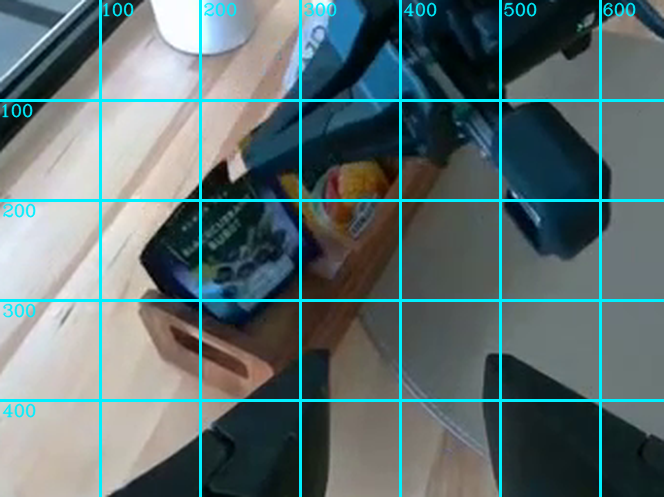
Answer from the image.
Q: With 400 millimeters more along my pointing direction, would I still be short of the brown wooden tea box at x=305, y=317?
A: no
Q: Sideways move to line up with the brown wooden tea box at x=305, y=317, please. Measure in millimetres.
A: My estimate is 38 millimeters left.
